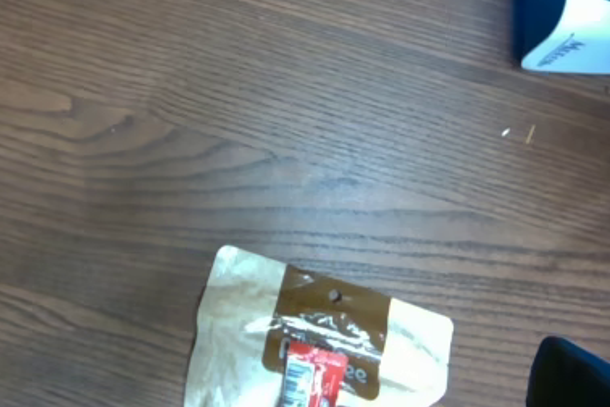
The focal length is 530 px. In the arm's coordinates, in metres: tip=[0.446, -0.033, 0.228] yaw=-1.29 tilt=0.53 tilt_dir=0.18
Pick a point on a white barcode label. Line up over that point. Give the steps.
White barcode label: at (297, 381)
Going straight down, the gripper lands at: (217, 265)
Error right in the picture: about 0.048 m
Error up in the picture: about -0.068 m
Picture right, in the arm's axes = (cos(yaw), sin(yaw)) = (cos(-1.29), sin(-1.29)) = (0.277, -0.961)
Picture up, in the arm's axes = (-sin(yaw), cos(yaw)) = (0.961, 0.277)
Move = error right * picture right + error up * picture up = 0.048 * (0.277, -0.961) + (-0.068) * (0.961, 0.277) = (-0.052, -0.065) m
Goal = tip + move = (0.446, -0.033) + (-0.052, -0.065) = (0.394, -0.098) m
Length of the move = sqrt((-0.052)^2 + (-0.065)^2) = 0.083 m
Lined up before moving (within 0.02 m)? 0.083 >= 0.02, so no
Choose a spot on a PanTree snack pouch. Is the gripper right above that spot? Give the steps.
PanTree snack pouch: at (273, 304)
Going straight down, the gripper lands at: (217, 265)
Error right in the picture: about 0.035 m
Error up in the picture: about -0.025 m
Picture right, in the arm's axes = (cos(yaw), sin(yaw)) = (cos(-1.29), sin(-1.29)) = (0.277, -0.961)
Picture up, in the arm's axes = (-sin(yaw), cos(yaw)) = (0.961, 0.277)
Move = error right * picture right + error up * picture up = 0.035 * (0.277, -0.961) + (-0.025) * (0.961, 0.277) = (-0.014, -0.041) m
Goal = tip + move = (0.446, -0.033) + (-0.014, -0.041) = (0.432, -0.074) m
Length of the move = sqrt((-0.014)^2 + (-0.041)^2) = 0.043 m
Lined up (within 0.02 m)? 0.043 >= 0.02, so no
